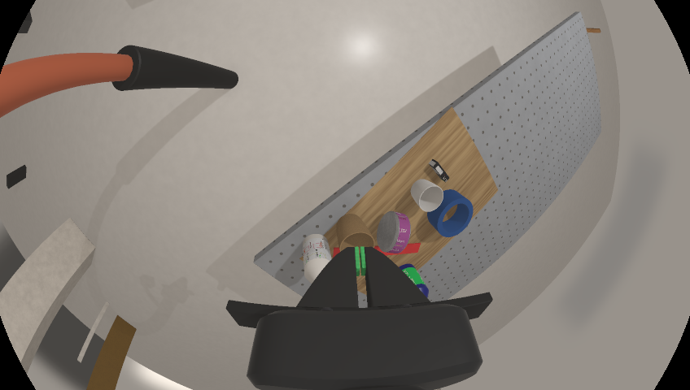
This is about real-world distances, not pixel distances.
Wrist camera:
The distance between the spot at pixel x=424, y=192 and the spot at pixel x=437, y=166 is 6.8 centimeters.
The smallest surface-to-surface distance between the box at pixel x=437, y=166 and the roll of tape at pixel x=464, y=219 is 3.3 centimeters.
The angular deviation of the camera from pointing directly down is 27°.
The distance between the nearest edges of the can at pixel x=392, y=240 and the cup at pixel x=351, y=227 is 2.9 centimeters.
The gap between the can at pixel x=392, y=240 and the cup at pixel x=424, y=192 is 3.1 centimeters.
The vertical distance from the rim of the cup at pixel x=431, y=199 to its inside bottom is 4.4 centimeters.
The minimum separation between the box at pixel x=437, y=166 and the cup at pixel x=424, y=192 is 2.3 centimeters.
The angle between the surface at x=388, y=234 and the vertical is 0°.
